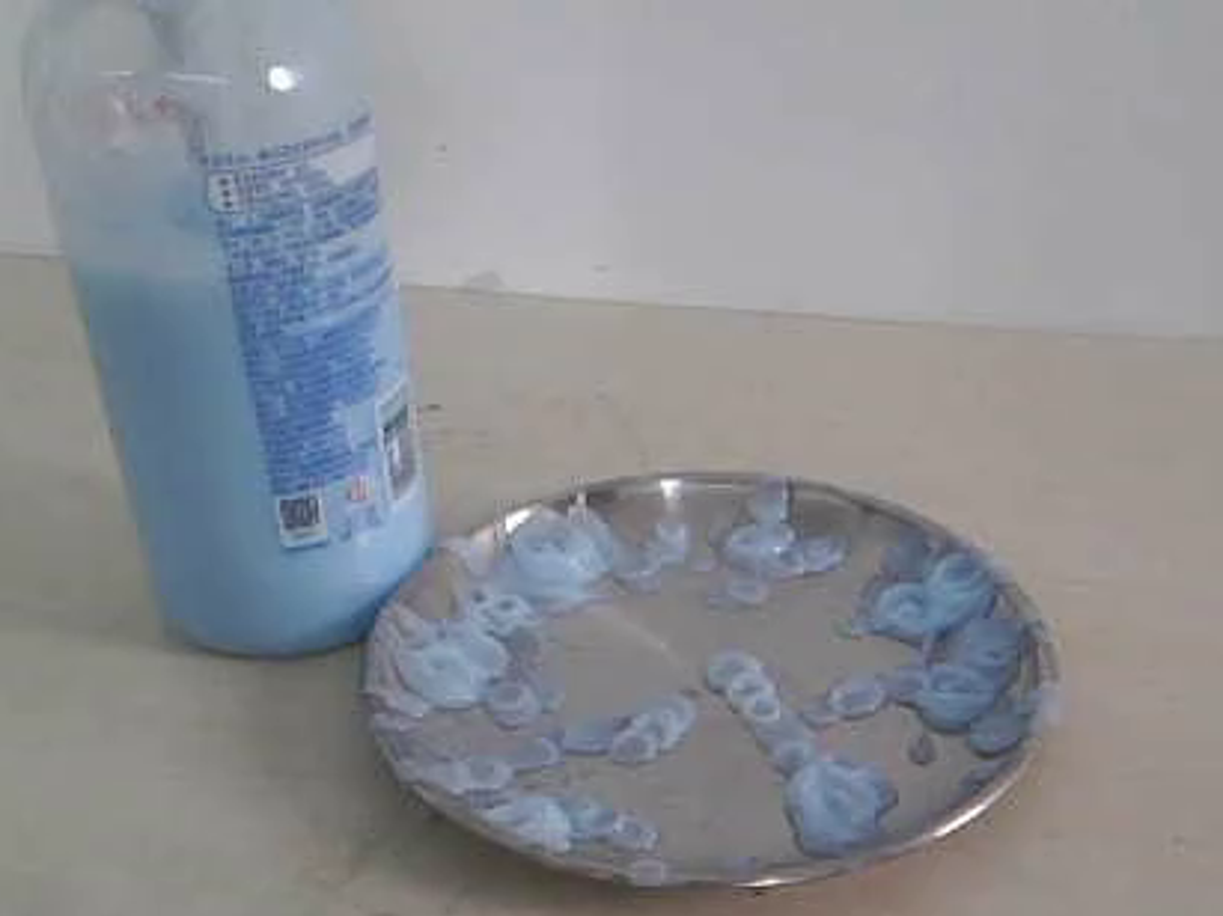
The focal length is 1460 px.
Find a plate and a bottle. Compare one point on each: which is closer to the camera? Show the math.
Plate: at (712, 679), depth ≈ 44.4 cm
Bottle: at (245, 331), depth ≈ 39.1 cm
Comparison: 39.1 < 44.4
Closer to the camera: bottle
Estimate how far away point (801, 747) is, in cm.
41.5
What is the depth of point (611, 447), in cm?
57.0
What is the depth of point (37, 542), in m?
0.506
